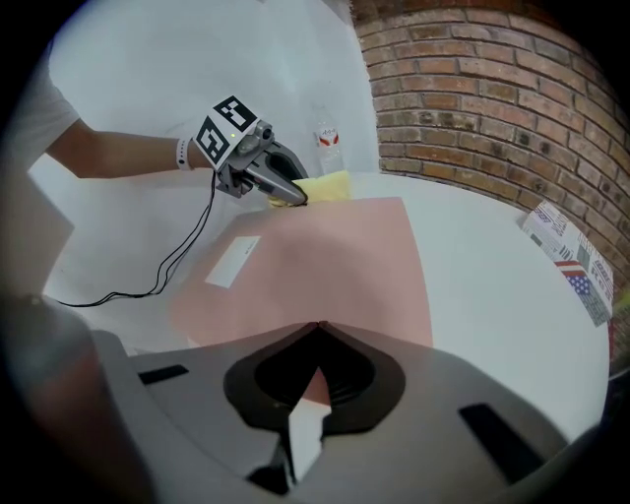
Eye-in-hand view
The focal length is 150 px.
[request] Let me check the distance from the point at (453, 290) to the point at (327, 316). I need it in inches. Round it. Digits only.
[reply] 6
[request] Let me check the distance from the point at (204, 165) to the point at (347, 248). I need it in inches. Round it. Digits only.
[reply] 11
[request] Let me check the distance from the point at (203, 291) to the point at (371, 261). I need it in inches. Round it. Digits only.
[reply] 8
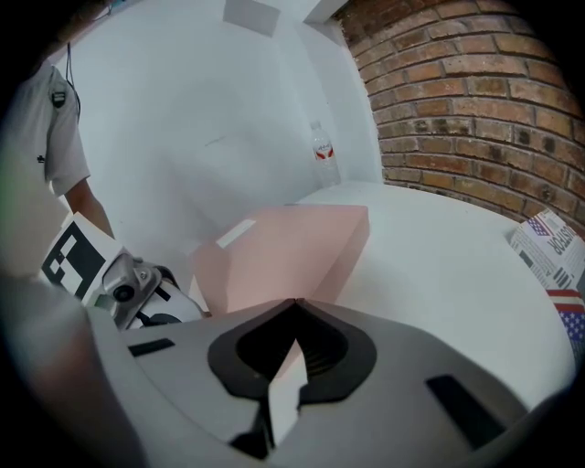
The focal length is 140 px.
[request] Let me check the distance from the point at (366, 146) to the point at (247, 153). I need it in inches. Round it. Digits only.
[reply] 18
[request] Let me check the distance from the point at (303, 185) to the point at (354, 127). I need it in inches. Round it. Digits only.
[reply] 12
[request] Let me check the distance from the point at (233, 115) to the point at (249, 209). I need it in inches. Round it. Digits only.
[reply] 14
